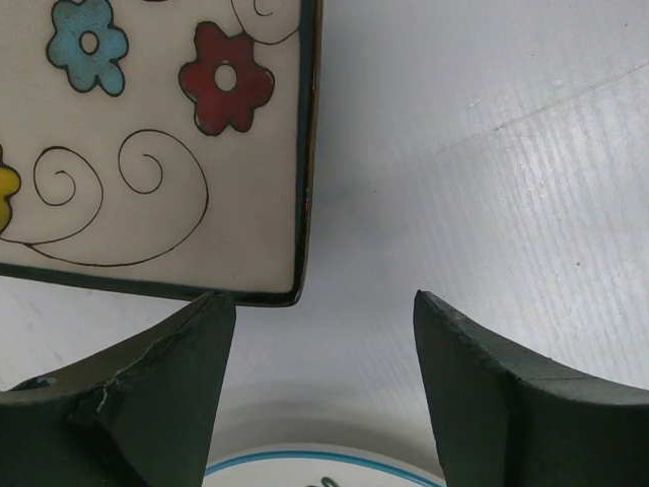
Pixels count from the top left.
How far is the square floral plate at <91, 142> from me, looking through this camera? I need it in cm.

18.3 cm

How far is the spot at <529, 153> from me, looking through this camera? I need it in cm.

15.5 cm

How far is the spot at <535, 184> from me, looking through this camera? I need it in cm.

15.7 cm

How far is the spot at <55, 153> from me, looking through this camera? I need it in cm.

18.9 cm

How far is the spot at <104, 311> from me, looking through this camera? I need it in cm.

22.2 cm

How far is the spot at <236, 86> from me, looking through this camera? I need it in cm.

16.1 cm

